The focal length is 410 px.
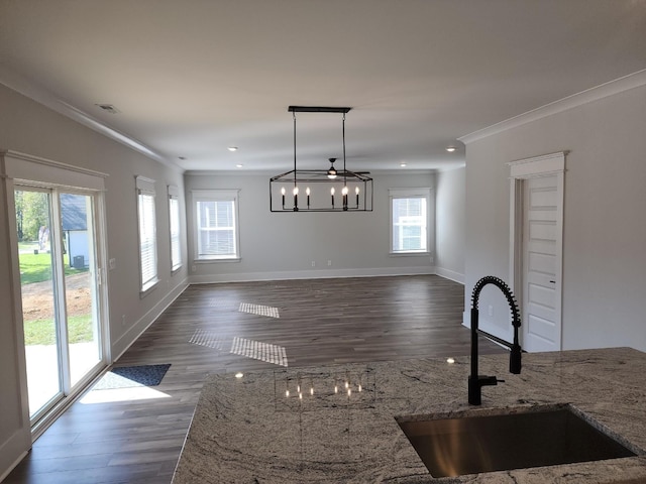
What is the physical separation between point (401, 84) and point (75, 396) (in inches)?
151

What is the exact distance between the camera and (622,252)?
3273mm

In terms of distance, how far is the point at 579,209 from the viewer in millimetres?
3711

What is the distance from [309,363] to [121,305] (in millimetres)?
2380

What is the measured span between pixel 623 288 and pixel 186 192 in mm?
8411

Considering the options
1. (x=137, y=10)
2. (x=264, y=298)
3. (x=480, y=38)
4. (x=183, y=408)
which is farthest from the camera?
(x=264, y=298)

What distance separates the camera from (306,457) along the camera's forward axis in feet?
3.76

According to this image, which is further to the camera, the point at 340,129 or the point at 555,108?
the point at 340,129

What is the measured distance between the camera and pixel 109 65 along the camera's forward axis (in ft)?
8.63

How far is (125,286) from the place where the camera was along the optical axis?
5090mm

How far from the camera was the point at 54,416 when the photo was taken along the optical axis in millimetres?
3279

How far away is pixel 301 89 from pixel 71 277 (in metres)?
2.72

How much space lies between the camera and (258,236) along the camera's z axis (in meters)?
9.74

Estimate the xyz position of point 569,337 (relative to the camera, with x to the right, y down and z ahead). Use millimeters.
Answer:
(2323, 898, 3875)

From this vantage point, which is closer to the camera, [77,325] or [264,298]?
[77,325]

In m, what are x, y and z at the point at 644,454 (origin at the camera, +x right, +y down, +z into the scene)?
(0.92, 0.61, 1.17)

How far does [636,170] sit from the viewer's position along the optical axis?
3137 millimetres

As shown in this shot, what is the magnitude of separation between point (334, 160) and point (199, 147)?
2.31 meters

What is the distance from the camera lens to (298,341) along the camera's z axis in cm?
523

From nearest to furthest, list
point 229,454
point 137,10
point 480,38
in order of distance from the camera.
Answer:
1. point 229,454
2. point 137,10
3. point 480,38

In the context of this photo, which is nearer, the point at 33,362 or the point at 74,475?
the point at 74,475

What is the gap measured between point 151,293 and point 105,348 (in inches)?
76.4

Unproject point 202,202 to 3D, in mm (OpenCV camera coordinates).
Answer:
(-2797, -925, 9547)
